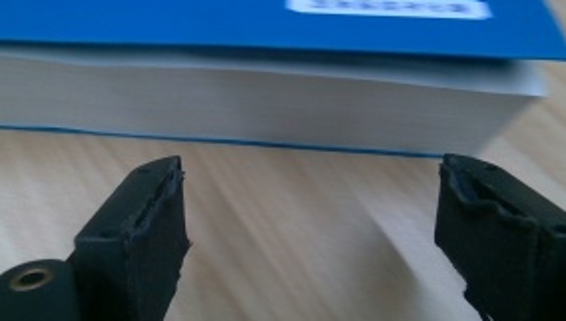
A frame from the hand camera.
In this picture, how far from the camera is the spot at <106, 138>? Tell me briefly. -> Relative to the camera, the spot at <106, 138> sits at a depth of 126 mm.
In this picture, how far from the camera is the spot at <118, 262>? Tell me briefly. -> Relative to the camera, the spot at <118, 262> sits at a depth of 63 mm.
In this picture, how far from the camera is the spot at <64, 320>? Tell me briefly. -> Relative to the camera, the spot at <64, 320> sits at a depth of 54 mm.
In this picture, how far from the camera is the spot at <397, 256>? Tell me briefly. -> Relative to the camera, the spot at <397, 256> sits at a depth of 117 mm.
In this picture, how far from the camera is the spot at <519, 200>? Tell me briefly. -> Relative to the camera, the spot at <519, 200> sits at a depth of 73 mm.
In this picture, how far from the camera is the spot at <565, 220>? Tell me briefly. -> Relative to the camera, the spot at <565, 220> sits at a depth of 67 mm.
